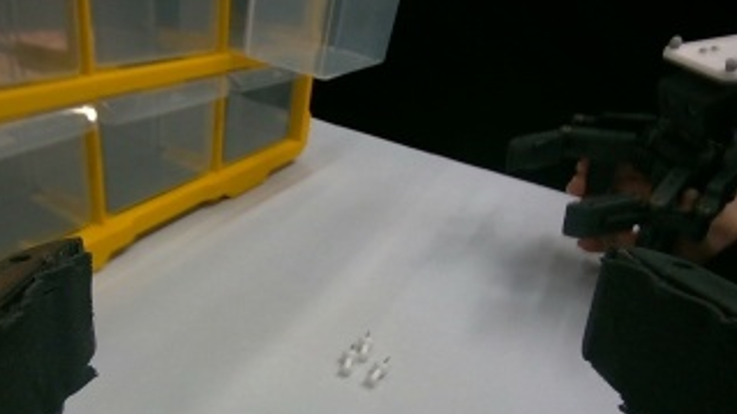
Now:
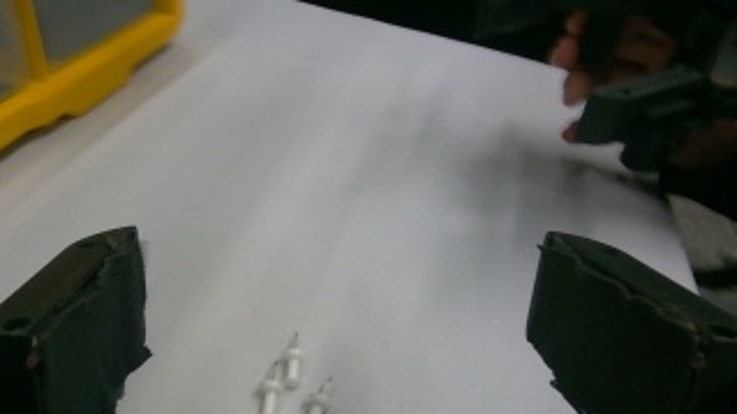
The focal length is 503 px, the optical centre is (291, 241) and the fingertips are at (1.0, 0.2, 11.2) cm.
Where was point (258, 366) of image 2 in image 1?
[342, 346]
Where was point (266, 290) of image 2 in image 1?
[351, 307]
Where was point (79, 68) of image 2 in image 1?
[238, 167]
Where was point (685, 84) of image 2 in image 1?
[629, 202]
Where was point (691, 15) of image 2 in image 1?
[652, 163]
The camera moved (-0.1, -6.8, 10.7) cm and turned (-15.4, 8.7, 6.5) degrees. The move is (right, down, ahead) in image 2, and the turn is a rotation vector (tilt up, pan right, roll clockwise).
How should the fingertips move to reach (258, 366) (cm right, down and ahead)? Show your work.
In image 1: (342, 346)
Lens distortion: small
With the camera's turn undone = (342, 346) rotated by (15.4, -8.7, -6.5) degrees = (269, 207)
Shift in y = 207 - 366 = -159 px
Pixels from centre = 207 - 241 = -34 px
Depth = (focal length * move down - pixels from centre * move ahead) / shift = (503 * (-6.8) - (-34) * 10.7) / (-159) = (-3420.4 - (-363.8)) / (-159) = -3056.6 / (-159) = 19.2 cm
Right of the camera = (x - centre x) * depth / focal length = (258 - 291) * 19.2 / 503 = -1.3 cm
Down from the camera = (y - centre y) * depth / focal length = (366 - 241) * 19.2 / 503 = 4.8 cm
From the fingertips = (right, down, depth) - fingertips = (-1.3, 4.8, 19.2) - (1.0, 0.2, 11.2) = (-2.3, 4.6, 8.0) cm
Between the fingers? no
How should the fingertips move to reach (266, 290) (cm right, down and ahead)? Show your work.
In image 1: (351, 307)
Lens distortion: small
With the camera's turn undone = (351, 307) rotated by (15.4, -8.7, -6.5) degrees = (273, 168)
Shift in y = 168 - 290 = -122 px
Pixels from centre = 168 - 241 = -73 px
Depth = (focal length * move down - pixels from centre * move ahead) / shift = (503 * (-6.8) - (-73) * 10.7) / (-122) = (-3420.4 - (-781.1)) / (-122) = -2639.3 / (-122) = 21.6 cm
Right of the camera = (x - centre x) * depth / focal length = (266 - 291) * 21.6 / 503 = -1.1 cm
Down from the camera = (y - centre y) * depth / focal length = (290 - 241) * 21.6 / 503 = 2.1 cm
From the fingertips = (right, down, depth) - fingertips = (-1.1, 2.1, 21.6) - (1.0, 0.2, 11.2) = (-2.1, 1.9, 10.4) cm
Between the fingers? no
